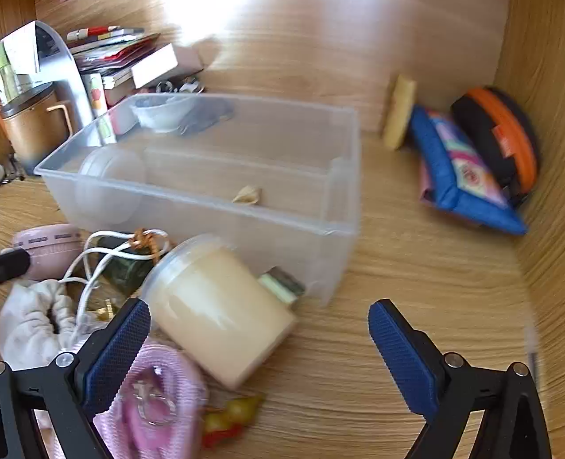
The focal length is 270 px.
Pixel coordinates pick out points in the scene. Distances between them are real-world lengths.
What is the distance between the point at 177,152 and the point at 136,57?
160mm

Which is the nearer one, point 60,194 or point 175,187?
point 60,194

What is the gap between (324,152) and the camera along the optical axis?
27.4 cm

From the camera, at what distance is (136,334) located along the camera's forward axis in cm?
8.6

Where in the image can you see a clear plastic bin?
(344,182)

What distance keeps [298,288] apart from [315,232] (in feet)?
0.133

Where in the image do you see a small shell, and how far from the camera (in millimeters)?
[248, 194], 234 millimeters

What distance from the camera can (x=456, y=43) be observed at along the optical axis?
24.8cm

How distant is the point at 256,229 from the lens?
14.6 cm

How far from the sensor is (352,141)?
191mm

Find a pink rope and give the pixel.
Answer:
(156, 416)

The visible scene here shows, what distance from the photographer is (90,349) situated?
0.063 meters

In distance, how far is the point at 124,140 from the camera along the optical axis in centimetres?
27.4

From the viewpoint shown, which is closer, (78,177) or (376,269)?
(78,177)

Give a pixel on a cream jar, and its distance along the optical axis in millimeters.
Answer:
(218, 310), 118 millimeters

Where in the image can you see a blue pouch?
(462, 168)

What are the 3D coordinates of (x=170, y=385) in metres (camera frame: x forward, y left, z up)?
(0.108, 0.052, -0.076)

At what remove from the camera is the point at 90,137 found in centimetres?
21.5

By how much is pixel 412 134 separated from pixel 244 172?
21.9cm

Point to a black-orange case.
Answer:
(501, 137)

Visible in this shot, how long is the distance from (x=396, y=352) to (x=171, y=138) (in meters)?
0.327

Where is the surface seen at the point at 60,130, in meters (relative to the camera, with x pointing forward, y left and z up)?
(0.264, 0.298, 0.137)

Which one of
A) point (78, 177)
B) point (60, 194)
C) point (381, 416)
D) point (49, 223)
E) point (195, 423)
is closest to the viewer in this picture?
point (195, 423)
